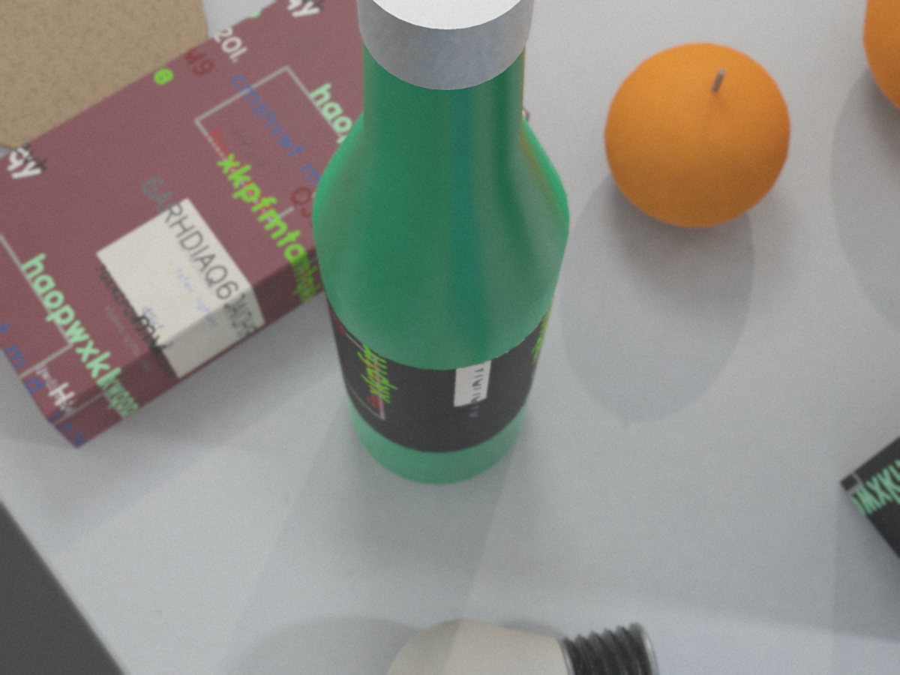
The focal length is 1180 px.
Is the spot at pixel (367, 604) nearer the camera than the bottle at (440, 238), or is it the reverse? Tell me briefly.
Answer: The nearer one is the bottle at (440, 238).
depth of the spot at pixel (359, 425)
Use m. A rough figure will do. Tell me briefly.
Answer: The depth is 0.38 m.
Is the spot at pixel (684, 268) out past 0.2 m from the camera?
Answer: yes
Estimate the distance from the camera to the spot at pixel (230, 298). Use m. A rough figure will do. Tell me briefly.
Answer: Close to 0.38 m.
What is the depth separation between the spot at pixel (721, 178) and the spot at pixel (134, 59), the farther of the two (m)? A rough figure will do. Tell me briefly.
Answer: 0.06 m farther.
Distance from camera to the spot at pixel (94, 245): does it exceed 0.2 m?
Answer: yes
